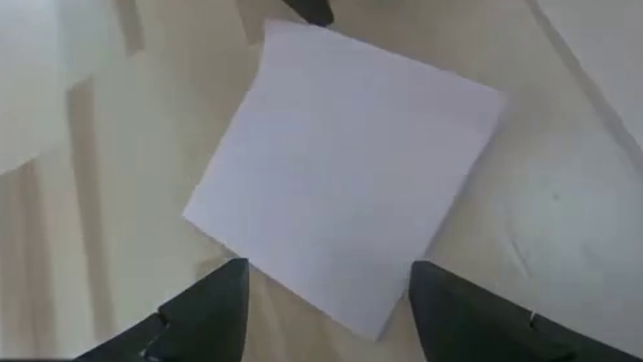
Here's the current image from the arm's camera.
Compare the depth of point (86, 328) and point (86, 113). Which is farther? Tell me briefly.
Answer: Point (86, 113) is the more distant one.
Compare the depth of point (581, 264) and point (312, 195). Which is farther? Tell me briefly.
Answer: Point (312, 195) is the more distant one.
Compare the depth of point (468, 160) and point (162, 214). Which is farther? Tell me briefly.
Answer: Point (162, 214) is the more distant one.
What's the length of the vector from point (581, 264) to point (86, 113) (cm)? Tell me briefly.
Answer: 18.8 centimeters or so.
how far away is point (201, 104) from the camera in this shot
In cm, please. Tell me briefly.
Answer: Depth: 16.2 centimeters.
